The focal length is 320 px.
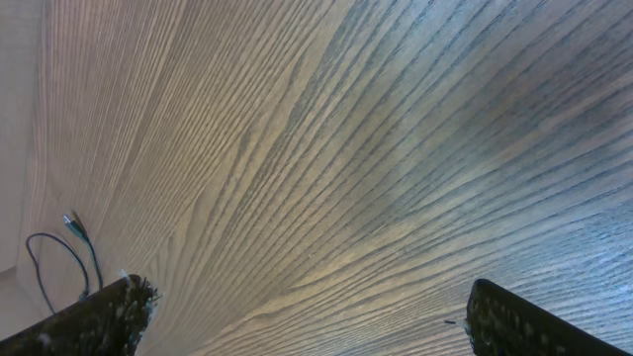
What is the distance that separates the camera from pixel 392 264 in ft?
0.74

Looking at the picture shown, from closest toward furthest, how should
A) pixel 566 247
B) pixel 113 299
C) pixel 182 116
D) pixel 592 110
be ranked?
pixel 113 299, pixel 592 110, pixel 566 247, pixel 182 116

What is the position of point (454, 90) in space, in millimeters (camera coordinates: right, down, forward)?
(75, -45, 169)

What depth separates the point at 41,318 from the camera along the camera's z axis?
0.75 meters

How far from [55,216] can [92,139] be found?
0.23 metres

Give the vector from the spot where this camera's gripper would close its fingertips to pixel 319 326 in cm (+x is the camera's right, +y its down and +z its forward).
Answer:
(0.6, 10.0, 19.2)

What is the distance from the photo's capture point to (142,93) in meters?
0.29

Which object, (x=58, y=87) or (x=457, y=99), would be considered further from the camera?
(x=58, y=87)

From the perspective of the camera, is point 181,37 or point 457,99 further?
point 181,37

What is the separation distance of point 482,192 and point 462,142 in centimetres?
3.1

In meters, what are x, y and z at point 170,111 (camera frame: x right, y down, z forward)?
(-0.127, -0.058, 0.284)

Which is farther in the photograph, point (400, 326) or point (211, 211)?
point (211, 211)

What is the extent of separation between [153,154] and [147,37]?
111 mm

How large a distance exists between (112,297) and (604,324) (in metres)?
0.23

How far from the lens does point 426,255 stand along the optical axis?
0.693ft

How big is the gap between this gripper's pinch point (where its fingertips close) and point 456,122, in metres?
0.13

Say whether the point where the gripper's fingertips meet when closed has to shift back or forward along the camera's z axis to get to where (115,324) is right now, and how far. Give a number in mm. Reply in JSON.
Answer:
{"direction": "back", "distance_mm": 19}

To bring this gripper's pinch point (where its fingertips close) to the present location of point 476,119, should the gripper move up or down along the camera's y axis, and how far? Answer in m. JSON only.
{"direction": "up", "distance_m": 0.065}

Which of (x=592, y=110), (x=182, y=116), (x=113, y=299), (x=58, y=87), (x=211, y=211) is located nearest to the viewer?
(x=113, y=299)

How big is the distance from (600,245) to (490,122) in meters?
0.08

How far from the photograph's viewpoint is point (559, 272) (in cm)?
17.5

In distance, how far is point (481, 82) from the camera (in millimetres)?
162

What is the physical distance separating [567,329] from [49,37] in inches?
18.30

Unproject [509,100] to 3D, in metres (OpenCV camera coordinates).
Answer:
(0.098, -0.038, 0.159)

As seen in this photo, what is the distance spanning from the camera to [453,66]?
16.6 centimetres

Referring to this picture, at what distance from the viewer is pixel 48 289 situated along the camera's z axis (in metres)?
0.66

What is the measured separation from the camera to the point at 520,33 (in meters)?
0.15
